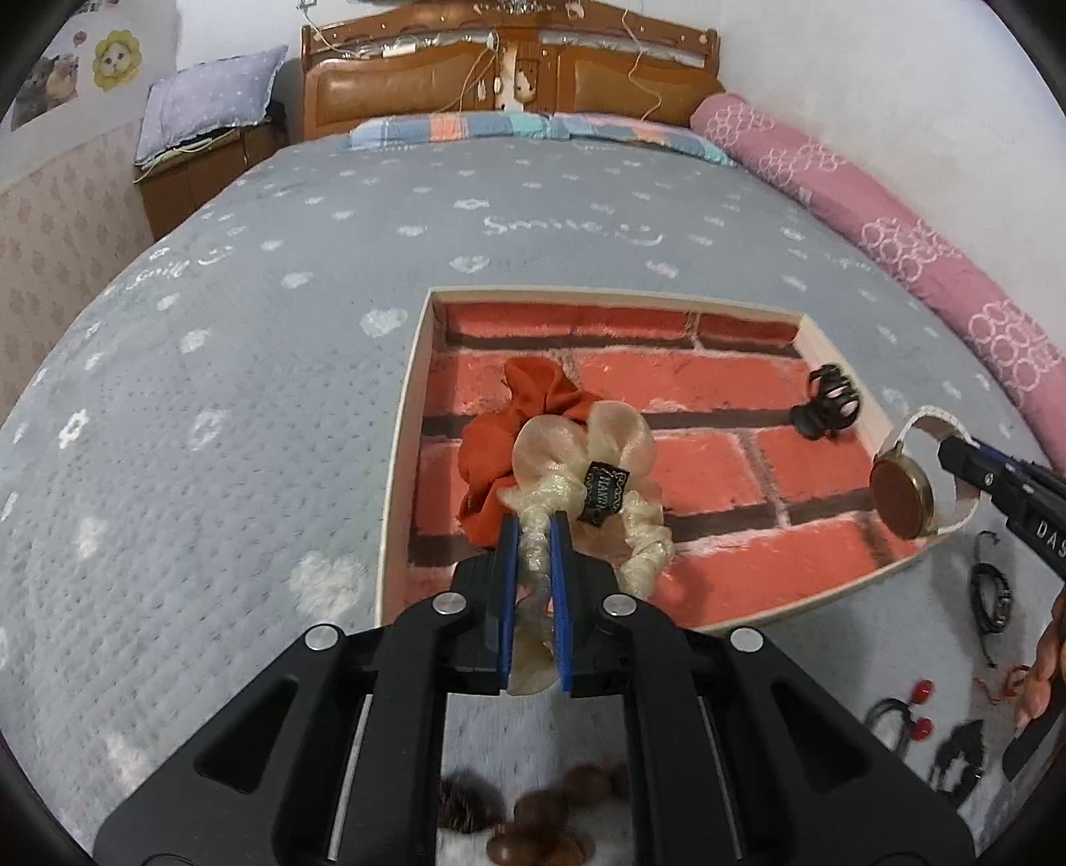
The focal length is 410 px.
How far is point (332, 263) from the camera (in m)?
0.392
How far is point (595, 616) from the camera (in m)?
0.074
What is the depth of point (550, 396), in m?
0.204
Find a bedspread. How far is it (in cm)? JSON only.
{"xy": [234, 400], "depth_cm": 24.2}
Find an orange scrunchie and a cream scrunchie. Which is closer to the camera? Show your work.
Orange scrunchie: at (527, 400), depth: about 20.5 cm
Cream scrunchie: at (580, 460), depth: about 13.5 cm
Comparison: 13.5 < 20.5
Answer: cream scrunchie
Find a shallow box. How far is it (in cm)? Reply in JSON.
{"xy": [400, 460], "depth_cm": 18.3}
